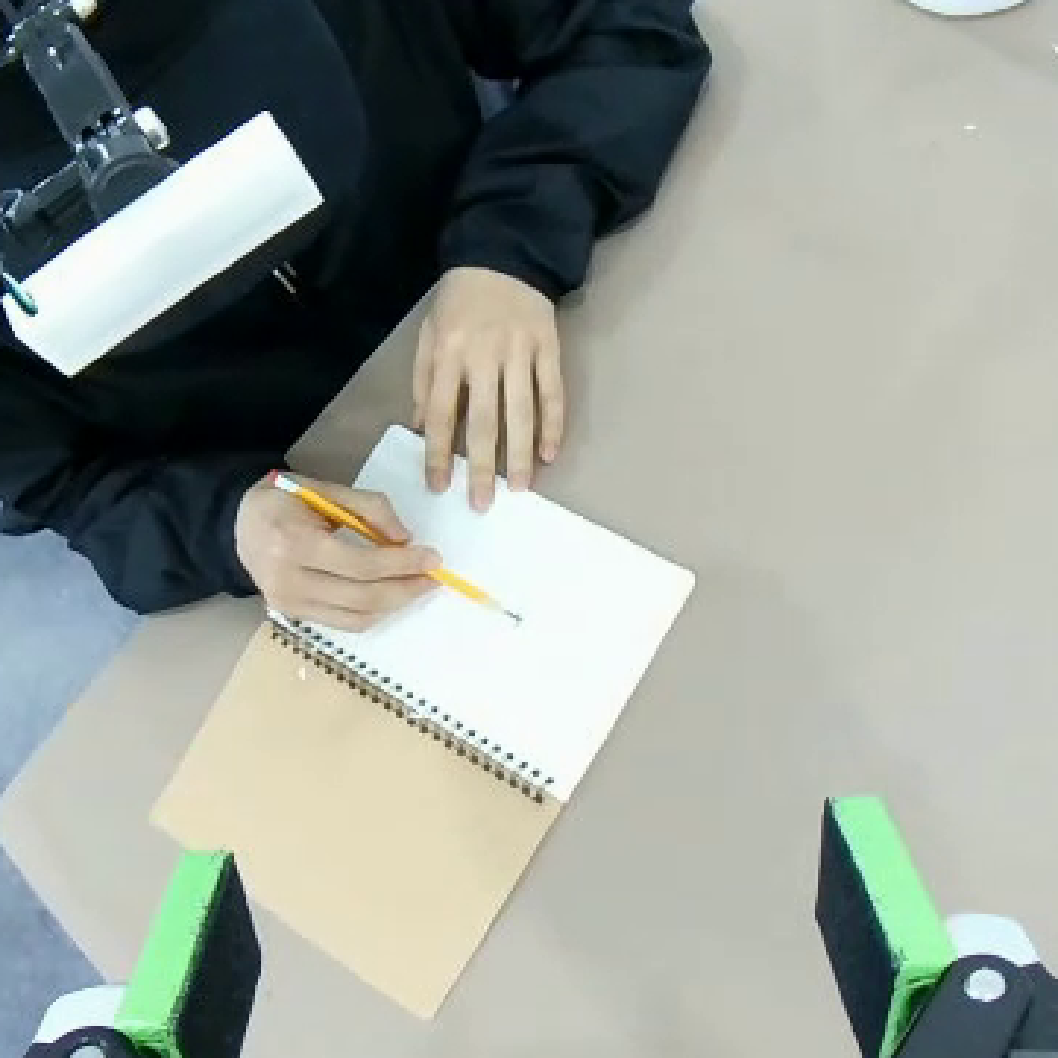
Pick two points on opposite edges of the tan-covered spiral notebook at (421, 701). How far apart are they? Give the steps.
Real size ≈ 28.0 cm
Edges: (287, 921), (544, 502)
Size in pixels = √((544 - 287)² + (921 - 502)²) = 492 px
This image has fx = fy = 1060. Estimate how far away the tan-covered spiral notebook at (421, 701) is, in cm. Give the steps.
Depth = focal length · real size / size in pixels = 1060 · 28.0 / 492 = 60.3 cm
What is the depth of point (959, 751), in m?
0.492
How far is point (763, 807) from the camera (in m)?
0.514
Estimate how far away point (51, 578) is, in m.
1.743
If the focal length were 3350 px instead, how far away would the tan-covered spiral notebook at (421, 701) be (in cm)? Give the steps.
Depth = focal length · real size / size in pixels = 3350 · 28.0 / 492 = 190.7 cm
